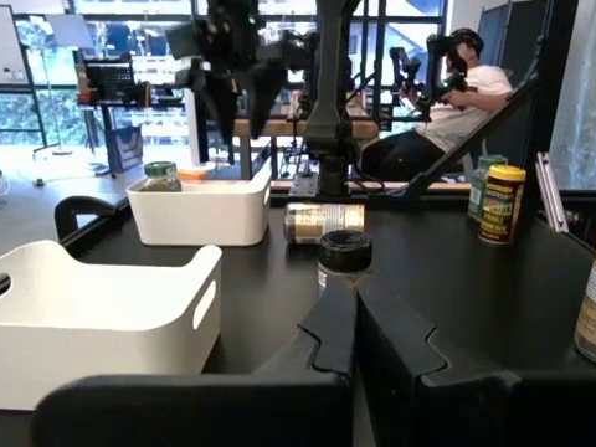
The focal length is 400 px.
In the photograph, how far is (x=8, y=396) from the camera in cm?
30.9

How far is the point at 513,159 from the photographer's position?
0.800 metres

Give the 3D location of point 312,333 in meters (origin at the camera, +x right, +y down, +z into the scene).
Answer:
(0.003, 0.020, 0.072)

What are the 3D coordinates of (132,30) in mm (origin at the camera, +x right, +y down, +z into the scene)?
(-1358, -1587, 3350)

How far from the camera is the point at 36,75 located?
11.508ft

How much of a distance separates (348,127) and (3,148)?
4283 mm

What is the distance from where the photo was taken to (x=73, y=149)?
12.532 ft

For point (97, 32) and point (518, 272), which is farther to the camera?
point (97, 32)

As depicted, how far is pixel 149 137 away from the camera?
3659 mm

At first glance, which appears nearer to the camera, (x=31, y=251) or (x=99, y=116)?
(x=31, y=251)

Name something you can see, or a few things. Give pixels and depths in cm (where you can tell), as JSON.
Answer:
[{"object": "person", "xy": [447, 92]}, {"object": "green-topped jar", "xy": [162, 176], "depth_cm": 60.2}]

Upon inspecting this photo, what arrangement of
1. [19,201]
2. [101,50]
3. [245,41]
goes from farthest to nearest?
[101,50] > [19,201] > [245,41]

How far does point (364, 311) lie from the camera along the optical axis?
84 mm

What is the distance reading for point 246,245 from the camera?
1.974 ft

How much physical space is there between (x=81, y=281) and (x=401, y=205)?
569 mm

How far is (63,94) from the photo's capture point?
11.791 ft

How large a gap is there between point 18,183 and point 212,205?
11.293ft

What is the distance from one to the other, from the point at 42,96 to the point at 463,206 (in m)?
3.950
